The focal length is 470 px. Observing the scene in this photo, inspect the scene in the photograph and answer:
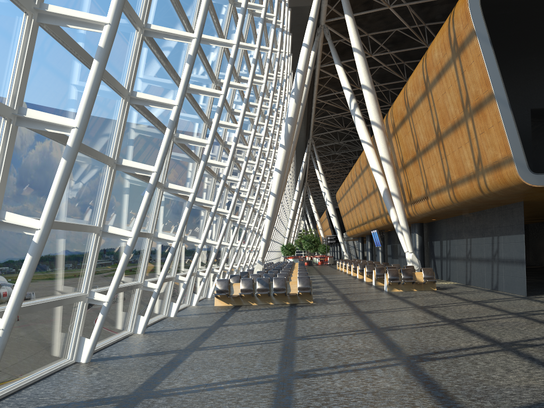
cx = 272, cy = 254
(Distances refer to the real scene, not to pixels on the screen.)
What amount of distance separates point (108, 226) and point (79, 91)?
2229 millimetres

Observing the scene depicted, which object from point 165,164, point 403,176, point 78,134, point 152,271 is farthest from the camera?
point 403,176

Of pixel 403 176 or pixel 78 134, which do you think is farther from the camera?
pixel 403 176

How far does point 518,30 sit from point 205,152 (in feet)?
36.3

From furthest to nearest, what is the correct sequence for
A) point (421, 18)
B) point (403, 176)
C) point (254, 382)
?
point (421, 18) → point (403, 176) → point (254, 382)

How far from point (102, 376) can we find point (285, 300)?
9.11m

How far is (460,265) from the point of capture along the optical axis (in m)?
20.9

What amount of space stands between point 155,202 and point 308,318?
15.4ft

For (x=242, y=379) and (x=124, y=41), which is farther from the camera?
(x=124, y=41)

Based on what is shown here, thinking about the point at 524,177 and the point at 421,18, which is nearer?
the point at 524,177

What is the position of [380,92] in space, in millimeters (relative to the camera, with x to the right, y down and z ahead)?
(11005, -16560, 47676)

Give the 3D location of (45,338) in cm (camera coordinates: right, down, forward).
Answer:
(-327, 120, 677)

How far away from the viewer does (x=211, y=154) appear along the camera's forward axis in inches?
574

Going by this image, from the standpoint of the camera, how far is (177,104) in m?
7.53

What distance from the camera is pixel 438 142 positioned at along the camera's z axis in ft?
52.2

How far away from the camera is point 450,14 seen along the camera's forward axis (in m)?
12.7

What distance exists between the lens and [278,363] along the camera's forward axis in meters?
7.14

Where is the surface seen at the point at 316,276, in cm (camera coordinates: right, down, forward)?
(300, 145, 3134)

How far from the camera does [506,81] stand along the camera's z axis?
1707cm

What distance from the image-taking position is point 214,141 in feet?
48.0

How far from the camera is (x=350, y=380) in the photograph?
19.9 ft

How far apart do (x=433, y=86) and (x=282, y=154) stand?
8439 mm

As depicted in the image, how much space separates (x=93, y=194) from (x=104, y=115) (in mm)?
1204
